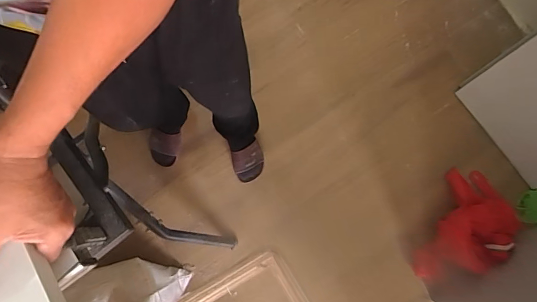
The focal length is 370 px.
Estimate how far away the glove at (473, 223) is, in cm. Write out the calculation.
Opposite edges: (475, 170), (431, 278)
Real size: about 37.5 cm
Apparent size = sqrt((475 - 431)^2 + (278 - 170)^2) = 117 px
Depth = focal length * real size / apparent size = 370 * 37.5 / 117 = 118.6 cm
